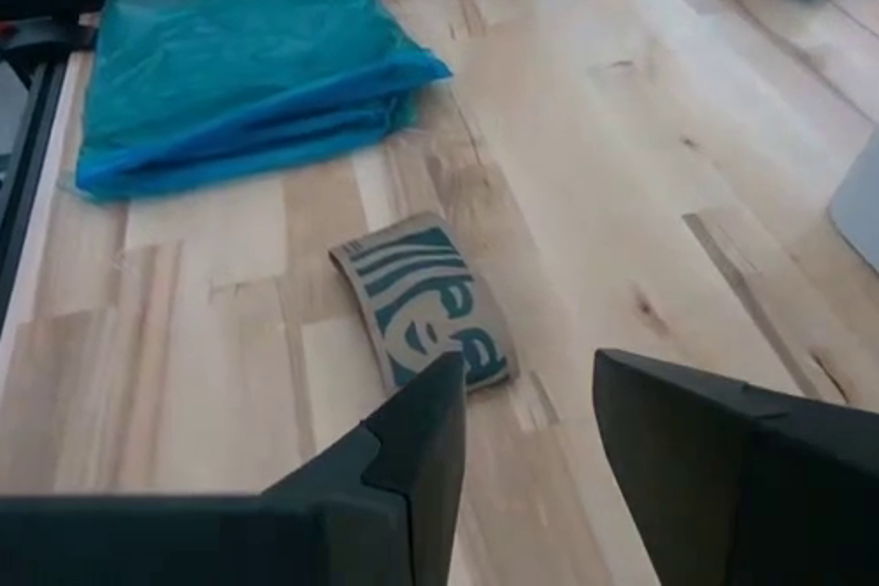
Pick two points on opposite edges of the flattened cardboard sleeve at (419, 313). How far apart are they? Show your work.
Actual span ≈ 5.8 cm
Opposite edges: (370, 334), (485, 286)
Span in pixels = √((485 - 370)² + (334 - 286)²) = 125 px
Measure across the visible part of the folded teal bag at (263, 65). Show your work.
Actual span ≈ 21.2 cm
Opposite edges: (83, 105), (407, 34)
Span in pixels = √((407 - 83)² + (105 - 34)²) = 332 px
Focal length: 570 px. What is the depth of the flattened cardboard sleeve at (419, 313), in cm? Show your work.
Distance from the camera = focal length × actual span / span in pixels = 570 × 5.8 / 125 = 26.4 cm
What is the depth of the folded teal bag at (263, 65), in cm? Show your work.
Distance from the camera = focal length × actual span / span in pixels = 570 × 21.2 / 332 = 36.4 cm
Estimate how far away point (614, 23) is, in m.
0.46
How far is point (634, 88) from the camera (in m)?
0.41
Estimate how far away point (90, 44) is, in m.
0.42
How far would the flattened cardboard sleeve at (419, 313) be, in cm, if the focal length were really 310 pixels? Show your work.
Distance from the camera = focal length × actual span / span in pixels = 310 × 5.8 / 125 = 14.4 cm
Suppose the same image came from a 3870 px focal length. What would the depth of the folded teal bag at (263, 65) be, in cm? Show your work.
Distance from the camera = focal length × actual span / span in pixels = 3870 × 21.2 / 332 = 247.1 cm
